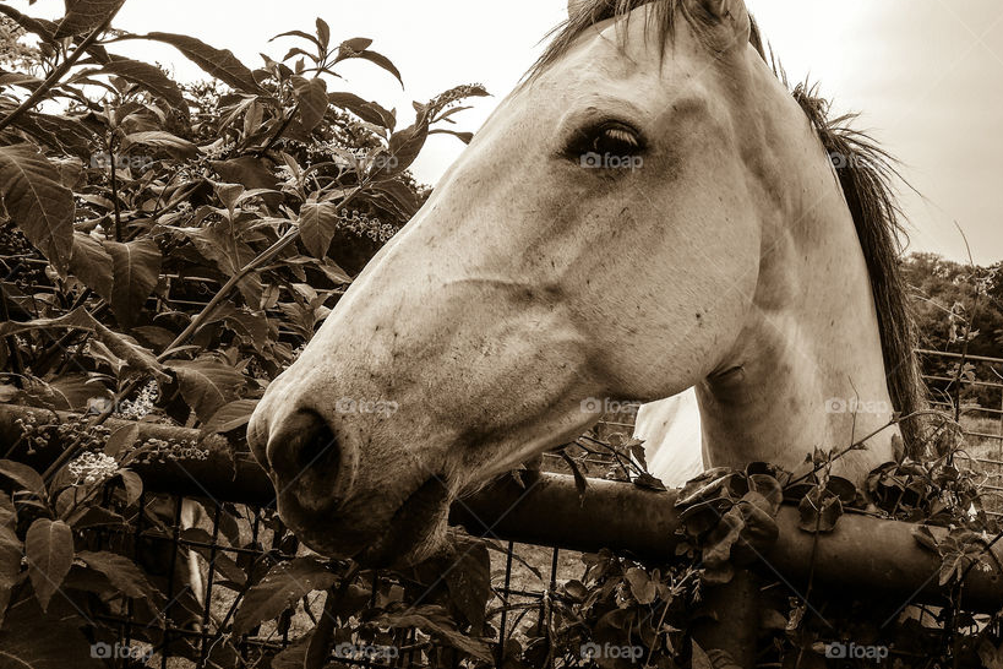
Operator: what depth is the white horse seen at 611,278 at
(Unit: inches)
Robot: Around 37.2 in.
